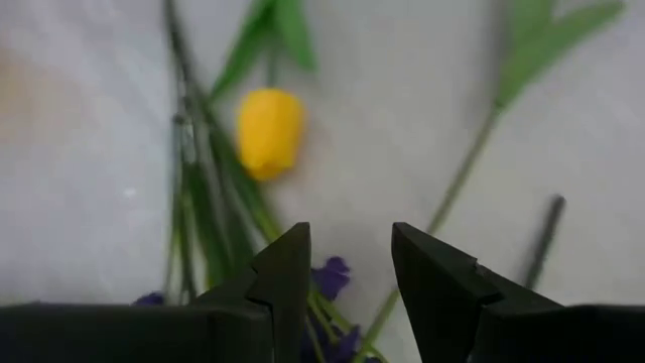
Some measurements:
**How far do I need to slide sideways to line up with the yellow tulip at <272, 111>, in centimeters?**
Left by 3.6 cm.

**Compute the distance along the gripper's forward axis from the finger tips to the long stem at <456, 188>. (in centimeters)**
Around 6.9 cm.

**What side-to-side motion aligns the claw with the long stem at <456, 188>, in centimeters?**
Right by 6.0 cm.

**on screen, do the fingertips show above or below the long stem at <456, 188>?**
Below.

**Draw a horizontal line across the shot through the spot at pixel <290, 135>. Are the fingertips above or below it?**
Below.

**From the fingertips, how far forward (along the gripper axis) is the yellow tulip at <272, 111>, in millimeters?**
Around 68 mm.

